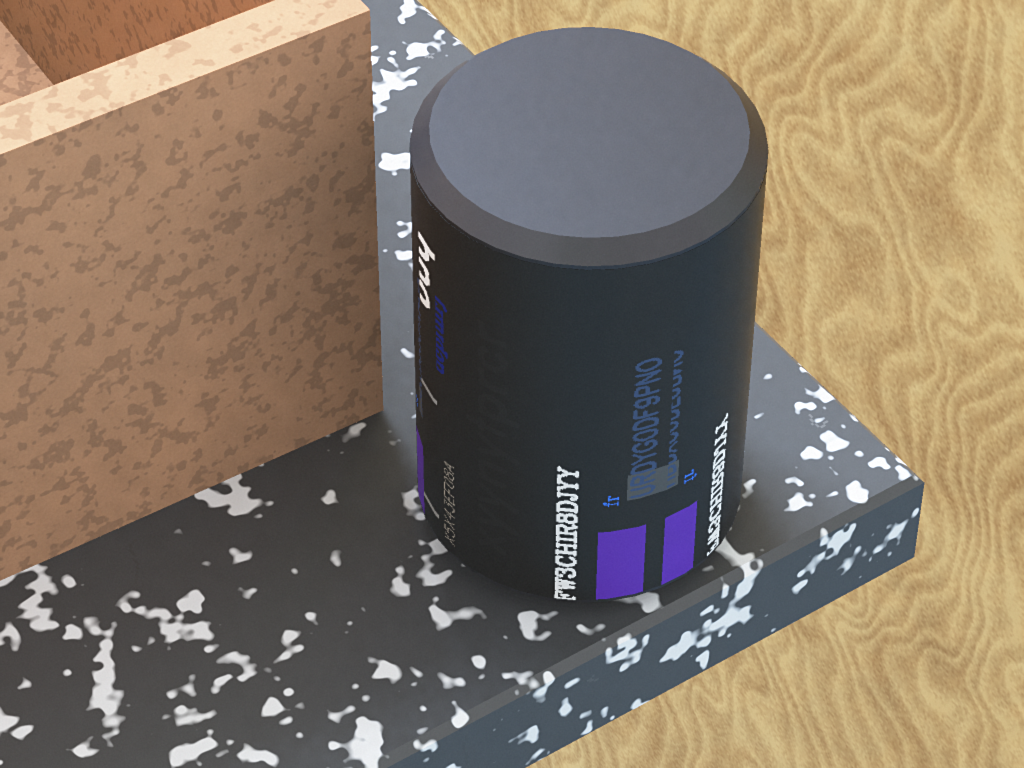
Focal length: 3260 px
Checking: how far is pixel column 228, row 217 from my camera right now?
Its depth is about 27.5 in.
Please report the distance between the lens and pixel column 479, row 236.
Looks like 25.7 in.
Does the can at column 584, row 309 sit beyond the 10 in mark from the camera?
yes
